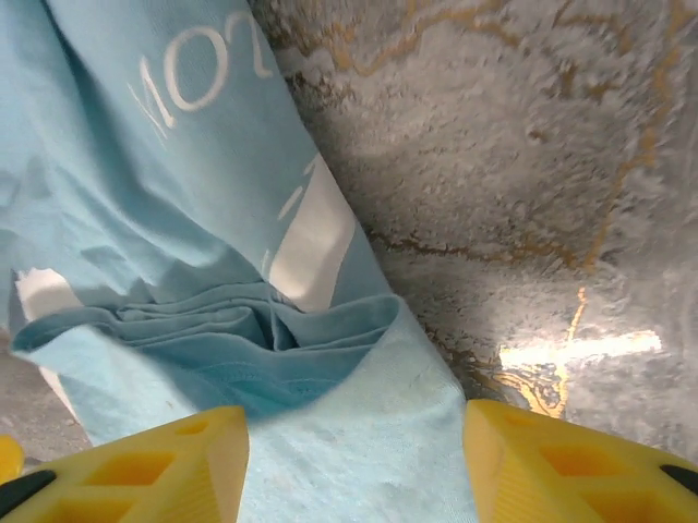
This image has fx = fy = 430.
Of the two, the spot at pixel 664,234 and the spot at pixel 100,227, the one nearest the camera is the spot at pixel 664,234.
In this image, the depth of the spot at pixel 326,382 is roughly 0.13 m.
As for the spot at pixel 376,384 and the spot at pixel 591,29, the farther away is the spot at pixel 376,384.
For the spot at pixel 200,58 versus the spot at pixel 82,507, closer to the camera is the spot at pixel 82,507.
